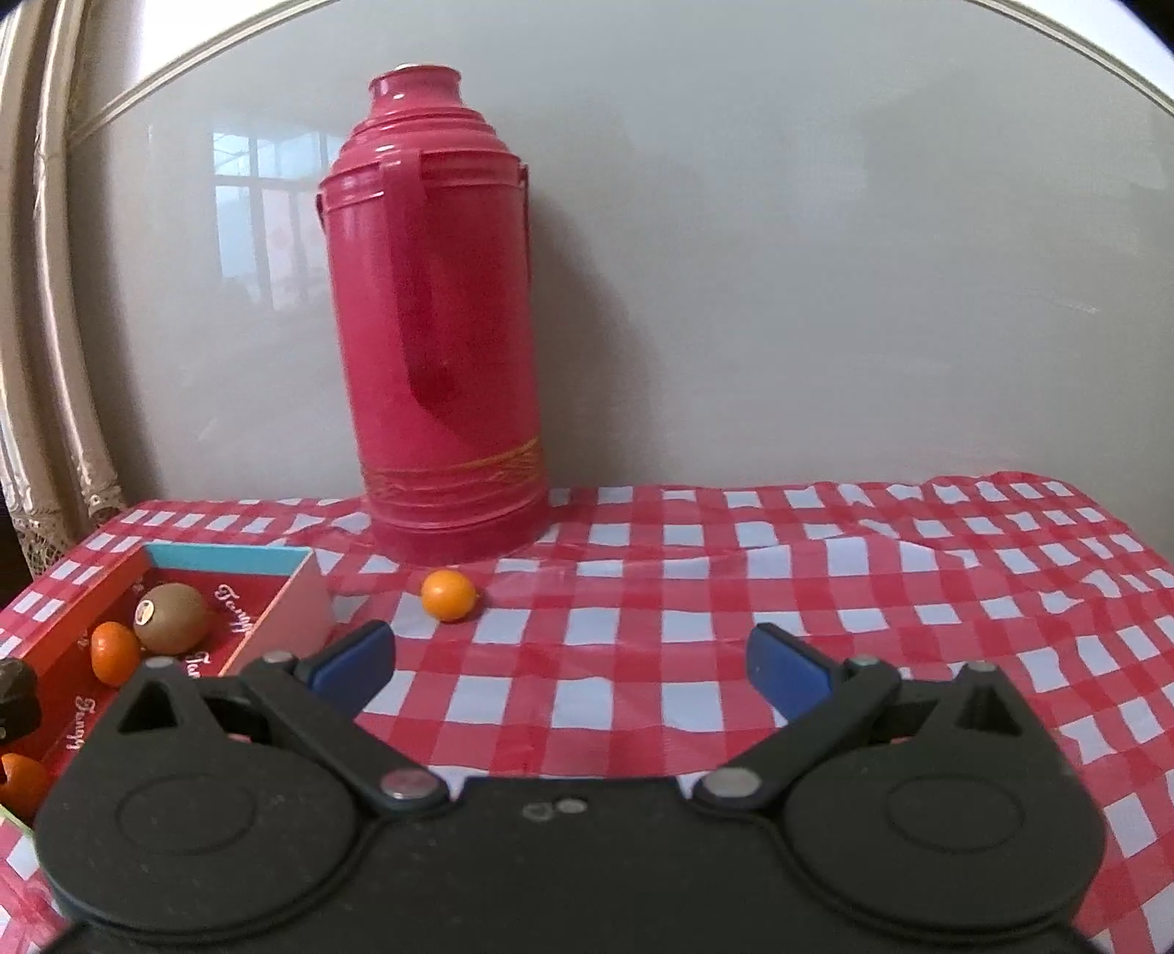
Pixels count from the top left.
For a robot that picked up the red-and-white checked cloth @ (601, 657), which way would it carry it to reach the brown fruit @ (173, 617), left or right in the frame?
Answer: left
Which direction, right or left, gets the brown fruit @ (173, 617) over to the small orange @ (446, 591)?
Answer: right
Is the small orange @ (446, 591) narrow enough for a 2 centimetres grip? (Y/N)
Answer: N
